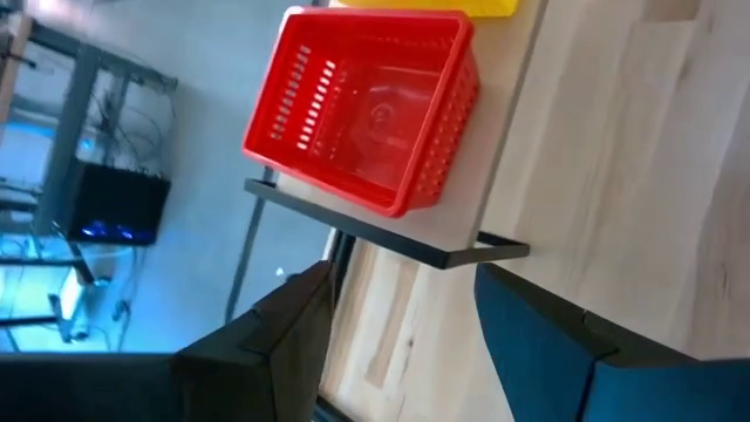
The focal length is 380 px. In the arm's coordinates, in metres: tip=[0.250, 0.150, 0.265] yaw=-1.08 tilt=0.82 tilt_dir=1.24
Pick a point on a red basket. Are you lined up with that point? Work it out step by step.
Red basket: at (368, 97)
Spot straight below the gripper: (579, 291)
Offset right in the picture: about -0.110 m
Offset up in the picture: about 0.150 m
Picture right, in the arm's axes = (cos(yaw), sin(yaw)) = (cos(-1.08), sin(-1.08)) = (0.471, -0.882)
Picture up, in the arm's axes = (-sin(yaw), cos(yaw)) = (0.882, 0.471)
Move = offset right * picture right + offset up * picture up = -0.110 * (0.471, -0.882) + 0.150 * (0.882, 0.471) = (0.080, 0.168) m
Goal = tip + move = (0.250, 0.150) + (0.080, 0.168) = (0.330, 0.318) m
Length of the move = sqrt(0.080^2 + 0.168^2) = 0.186 m
Lined up (within 0.02 m)? 0.186 >= 0.02, so no
